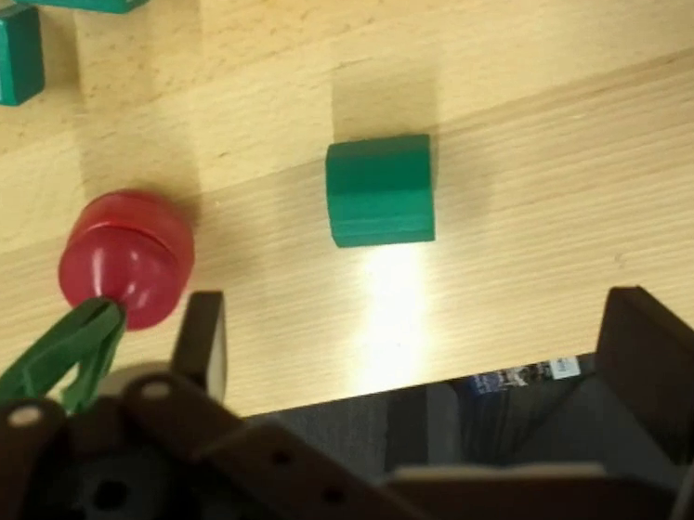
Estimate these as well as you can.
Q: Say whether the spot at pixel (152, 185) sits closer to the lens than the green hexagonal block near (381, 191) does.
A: No
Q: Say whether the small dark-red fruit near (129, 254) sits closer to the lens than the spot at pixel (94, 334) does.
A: No
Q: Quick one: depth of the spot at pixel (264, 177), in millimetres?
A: 280 millimetres
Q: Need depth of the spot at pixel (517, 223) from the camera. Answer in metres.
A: 0.281 metres
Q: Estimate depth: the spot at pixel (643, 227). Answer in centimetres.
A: 27.8 centimetres
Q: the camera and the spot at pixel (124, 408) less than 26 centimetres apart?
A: Yes
